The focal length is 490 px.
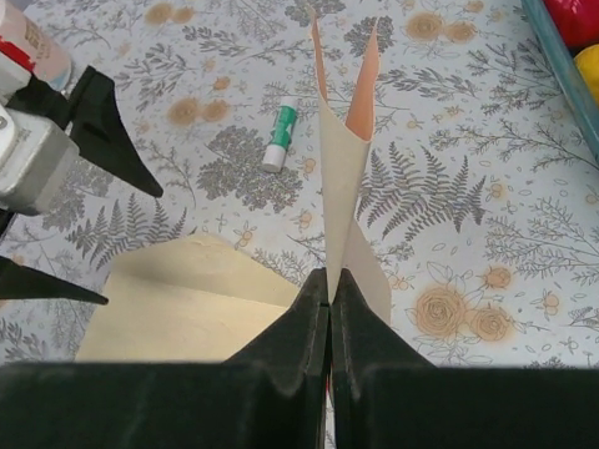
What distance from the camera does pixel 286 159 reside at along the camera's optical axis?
50.8 centimetres

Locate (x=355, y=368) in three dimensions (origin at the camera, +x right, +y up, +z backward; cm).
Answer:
(0.9, -2.3, -7.8)

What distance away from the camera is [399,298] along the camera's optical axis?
0.415 m

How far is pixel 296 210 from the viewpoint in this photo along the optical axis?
18.92 inches

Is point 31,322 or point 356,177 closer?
point 356,177

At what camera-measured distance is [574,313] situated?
0.369m

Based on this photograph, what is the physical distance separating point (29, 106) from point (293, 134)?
307mm

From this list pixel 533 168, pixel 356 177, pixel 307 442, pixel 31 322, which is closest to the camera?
pixel 307 442

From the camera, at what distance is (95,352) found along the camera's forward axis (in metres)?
0.485

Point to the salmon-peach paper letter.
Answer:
[343, 149]

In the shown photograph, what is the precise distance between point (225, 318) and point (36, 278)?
0.601ft

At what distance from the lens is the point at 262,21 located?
599 mm

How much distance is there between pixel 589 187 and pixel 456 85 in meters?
0.163

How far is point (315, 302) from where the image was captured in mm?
115

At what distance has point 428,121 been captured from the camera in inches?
18.69

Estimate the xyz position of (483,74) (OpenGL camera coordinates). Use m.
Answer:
(0.185, 0.151, -0.477)

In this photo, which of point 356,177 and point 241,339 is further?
point 241,339

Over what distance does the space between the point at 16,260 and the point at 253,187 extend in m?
0.282
